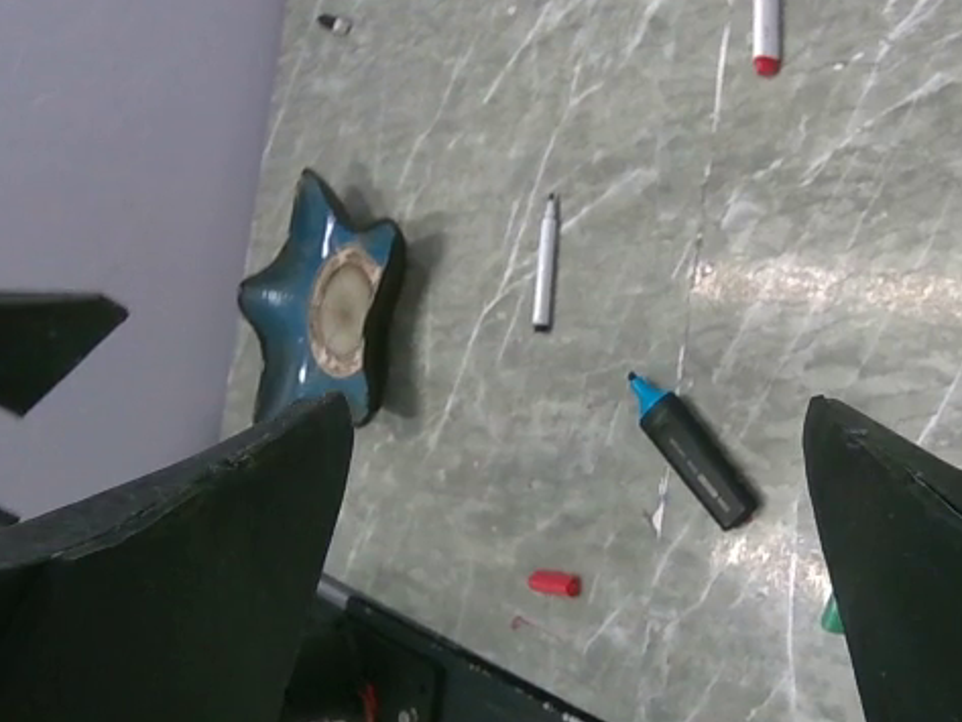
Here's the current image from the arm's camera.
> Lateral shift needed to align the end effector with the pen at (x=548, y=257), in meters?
0.030 m left
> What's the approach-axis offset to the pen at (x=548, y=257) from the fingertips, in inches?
10.6 in
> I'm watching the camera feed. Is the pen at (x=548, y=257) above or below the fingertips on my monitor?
above
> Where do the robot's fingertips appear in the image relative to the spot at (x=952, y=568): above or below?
above
